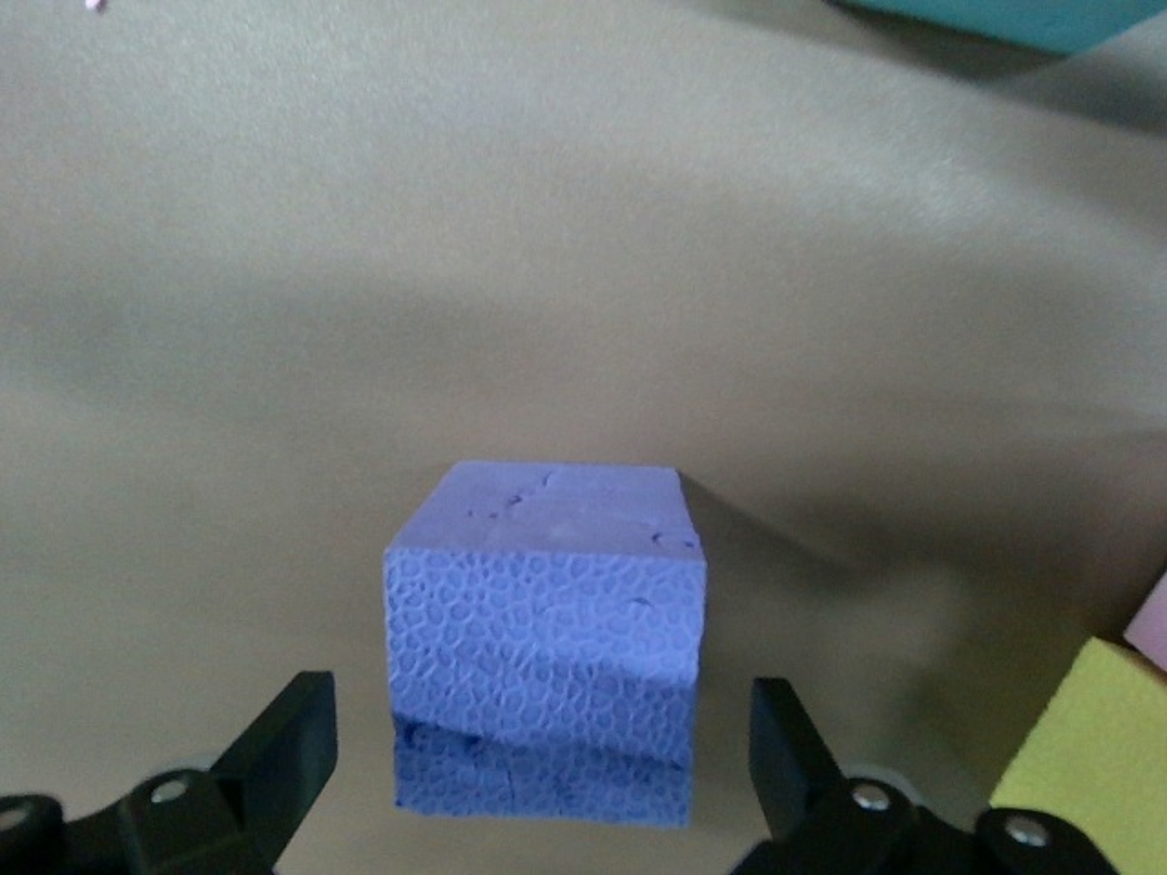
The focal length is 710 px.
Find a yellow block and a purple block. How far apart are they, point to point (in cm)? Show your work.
Yellow block: at (1087, 766), depth ≈ 17.7 cm
Purple block: at (544, 584), depth ≈ 13.0 cm
Difference in the image plane ≈ 14.5 cm
Depth difference = 17.7 − 13.0 = 4.7 cm
Total distance = √(difference in the image plane² + depth difference²) = √(14.5² + 4.7²) = 15.2 cm
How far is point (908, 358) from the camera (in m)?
0.176
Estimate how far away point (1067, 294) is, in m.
0.170
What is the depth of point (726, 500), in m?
0.187
